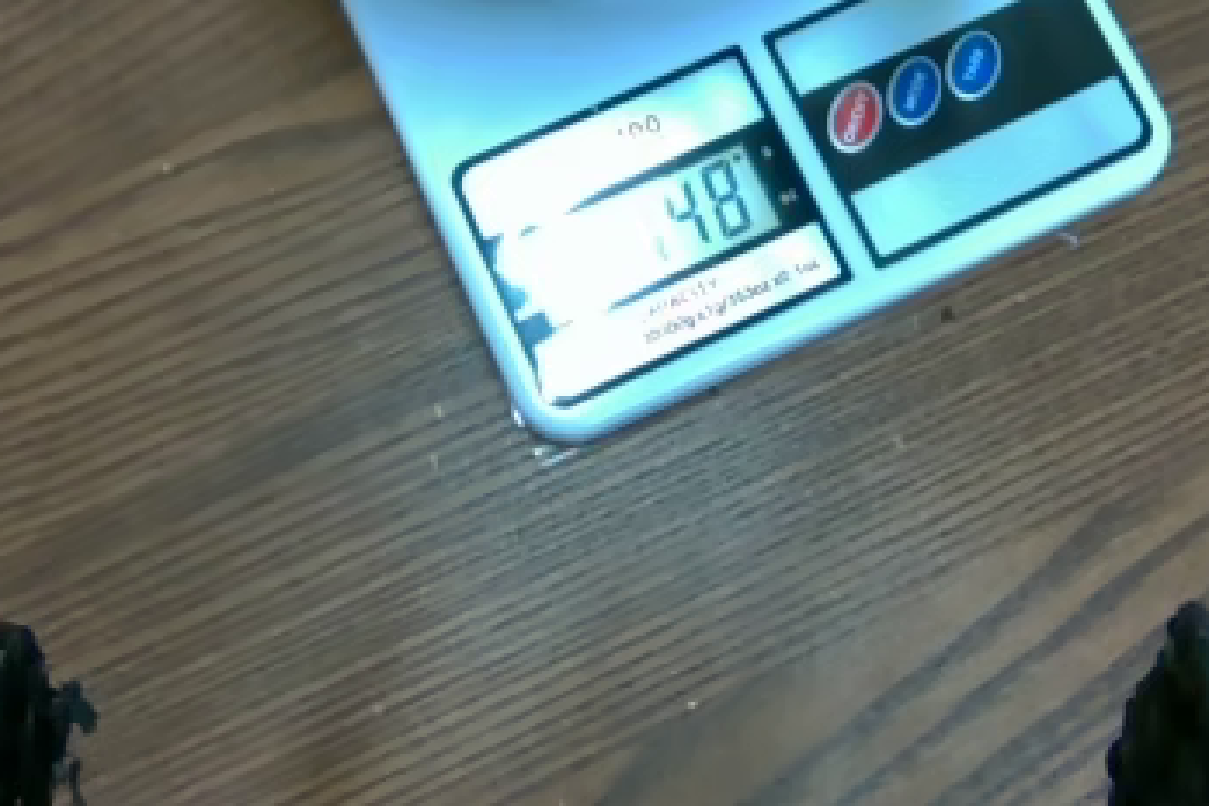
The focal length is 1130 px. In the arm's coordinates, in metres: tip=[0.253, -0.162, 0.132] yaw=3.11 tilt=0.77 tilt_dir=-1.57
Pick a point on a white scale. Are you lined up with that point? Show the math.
White scale: pixel (741, 123)
Spot straight below the gripper: (627, 672)
Error right in the picture ≈ 0.025 m
Error up in the picture ≈ 0.110 m
Picture right, in the arm's axes = (cos(yaw), sin(yaw)) = (cos(3.11), sin(3.11)) = (-1.000, 0.032)
Picture up, in the arm's axes = (-sin(yaw), cos(yaw)) = (-0.032, -1.000)
Move = error right · picture right + error up · picture up = 0.025 · (-1.000, 0.032) + 0.110 · (-0.032, -1.000) = (-0.029, -0.109) m
Goal = tip + move = (0.253, -0.162) + (-0.029, -0.109) = (0.224, -0.271) m
Distance to move = √((-0.029)² + (-0.109)²) = 0.113 m
Lined up (within 0.02 m)? 0.113 ≥ 0.02, so no
